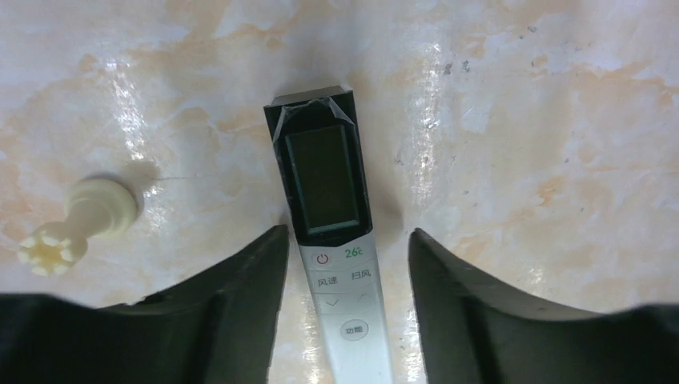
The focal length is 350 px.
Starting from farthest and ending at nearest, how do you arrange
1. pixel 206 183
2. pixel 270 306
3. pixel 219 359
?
1. pixel 206 183
2. pixel 270 306
3. pixel 219 359

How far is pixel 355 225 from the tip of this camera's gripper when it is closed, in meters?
0.025

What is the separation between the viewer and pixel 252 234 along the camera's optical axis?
15.1cm

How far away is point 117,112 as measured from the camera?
124 millimetres

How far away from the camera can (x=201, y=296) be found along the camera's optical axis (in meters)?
0.076

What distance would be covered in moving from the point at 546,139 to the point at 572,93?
0.82 inches

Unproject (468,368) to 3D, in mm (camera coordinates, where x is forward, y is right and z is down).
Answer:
(73, 26, 38)

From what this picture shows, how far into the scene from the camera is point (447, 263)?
101 mm

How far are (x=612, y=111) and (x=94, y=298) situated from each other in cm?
24.4

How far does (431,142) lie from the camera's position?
5.67 inches

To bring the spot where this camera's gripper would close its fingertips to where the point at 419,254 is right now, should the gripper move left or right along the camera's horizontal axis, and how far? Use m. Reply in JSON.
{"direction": "right", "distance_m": 0.026}

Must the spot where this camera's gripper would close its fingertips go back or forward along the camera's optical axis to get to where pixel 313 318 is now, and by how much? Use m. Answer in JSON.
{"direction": "forward", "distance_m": 0.024}

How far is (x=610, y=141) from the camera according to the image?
0.154 metres

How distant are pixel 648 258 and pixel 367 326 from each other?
0.530 feet

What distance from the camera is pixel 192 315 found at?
0.061 metres

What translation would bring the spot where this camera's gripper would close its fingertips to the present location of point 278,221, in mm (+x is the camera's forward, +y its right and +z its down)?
(1, -29, -7)

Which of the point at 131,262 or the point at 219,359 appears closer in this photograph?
the point at 219,359

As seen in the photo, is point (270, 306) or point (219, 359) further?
point (270, 306)

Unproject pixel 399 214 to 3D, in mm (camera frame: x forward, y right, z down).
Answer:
(156, 24, 10)

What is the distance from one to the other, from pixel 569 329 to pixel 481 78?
0.378 ft

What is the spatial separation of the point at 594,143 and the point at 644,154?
1.11 inches

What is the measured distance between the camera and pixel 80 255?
10.9cm

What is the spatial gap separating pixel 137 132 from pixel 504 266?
6.93 inches

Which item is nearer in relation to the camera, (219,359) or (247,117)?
(219,359)

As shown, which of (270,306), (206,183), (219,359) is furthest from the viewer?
(206,183)

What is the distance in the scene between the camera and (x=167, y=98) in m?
0.125

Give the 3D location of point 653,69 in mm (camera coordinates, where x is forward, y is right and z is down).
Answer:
(143, 129, -51)
